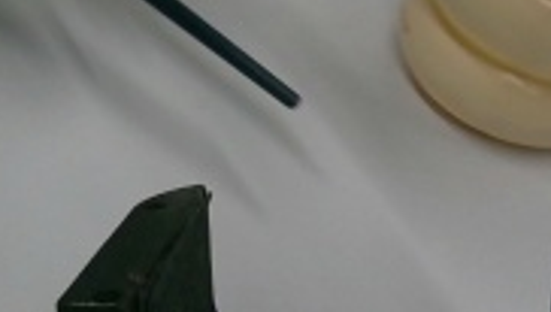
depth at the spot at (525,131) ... 24 cm.
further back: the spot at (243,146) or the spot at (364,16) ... The spot at (364,16).
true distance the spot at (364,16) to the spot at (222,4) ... 6 cm.
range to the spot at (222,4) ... 28 cm.
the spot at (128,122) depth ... 23 cm.
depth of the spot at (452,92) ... 24 cm.
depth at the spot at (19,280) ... 19 cm.
